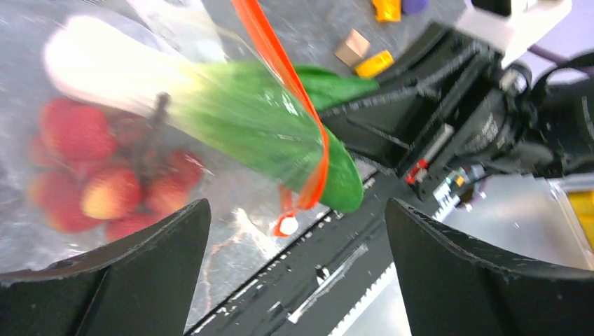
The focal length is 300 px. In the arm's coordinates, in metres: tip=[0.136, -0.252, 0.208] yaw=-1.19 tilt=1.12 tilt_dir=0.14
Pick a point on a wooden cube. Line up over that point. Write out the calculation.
Wooden cube: pixel (351, 52)
Spot straight below the gripper: (215, 217)
Error right in the image ≈ 0.164 m
Error up in the image ≈ 0.220 m
Image right, in the arm's axes = (cos(yaw), sin(yaw)) = (cos(-1.19), sin(-1.19)) = (0.372, -0.928)
Image up, in the arm's axes = (-sin(yaw), cos(yaw)) = (0.928, 0.372)
Move = error right × image right + error up × image up = 0.164 × (0.372, -0.928) + 0.220 × (0.928, 0.372) = (0.265, -0.070) m
Goal = tip + move = (0.136, -0.252) + (0.265, -0.070) = (0.401, -0.322) m
Distance to move = √(0.265² + (-0.070)²) = 0.274 m
Lined up to begin with (within 0.02 m)? 0.274 ≥ 0.02, so no
